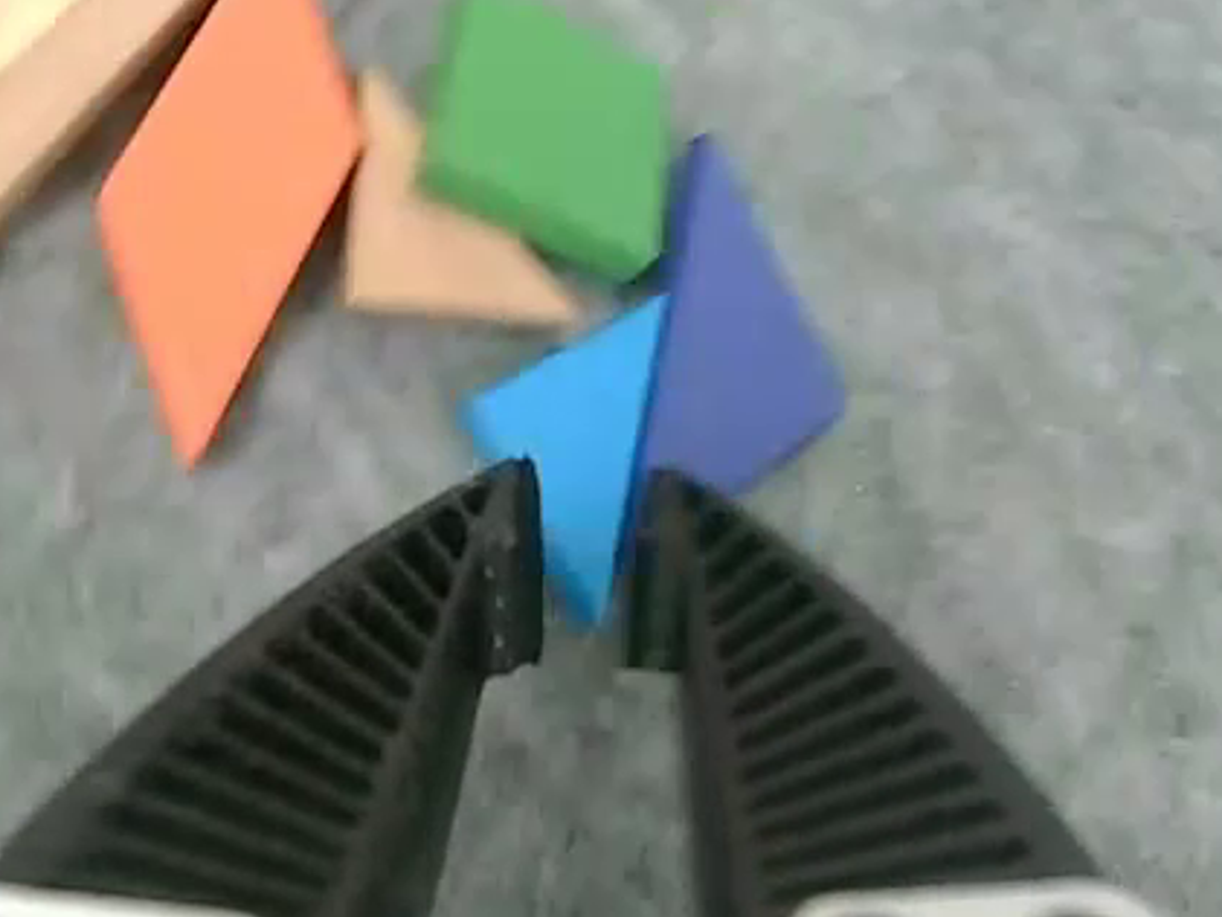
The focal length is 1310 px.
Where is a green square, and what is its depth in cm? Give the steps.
Pixel: (547, 134)
Endpoints: (428, 72), (667, 192)
Span in the image = sqrt((667 - 428)**2 + (192 - 72)**2) = 267 px
True span ~ 3.8 cm
Depth = focal length * true span / span in the image = 1310 * 3.8 / 267 = 18.6 cm
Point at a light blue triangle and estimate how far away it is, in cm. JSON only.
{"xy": [576, 422], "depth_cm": 17.8}
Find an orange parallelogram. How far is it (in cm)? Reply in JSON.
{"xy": [222, 181], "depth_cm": 16.5}
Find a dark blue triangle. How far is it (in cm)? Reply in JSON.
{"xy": [730, 340], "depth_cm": 19.2}
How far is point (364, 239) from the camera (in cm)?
17.4
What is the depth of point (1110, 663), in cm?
21.4
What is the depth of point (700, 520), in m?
0.12
